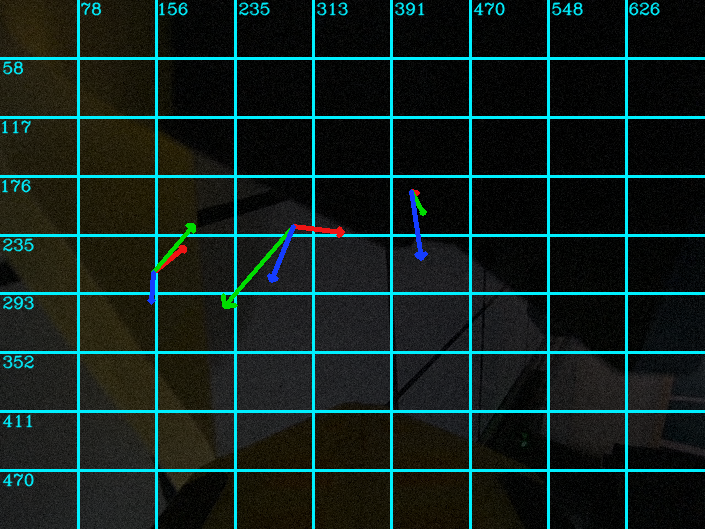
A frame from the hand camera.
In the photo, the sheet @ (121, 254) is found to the left of the gripper.
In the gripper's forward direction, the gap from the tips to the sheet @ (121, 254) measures 1.0 centimetres.
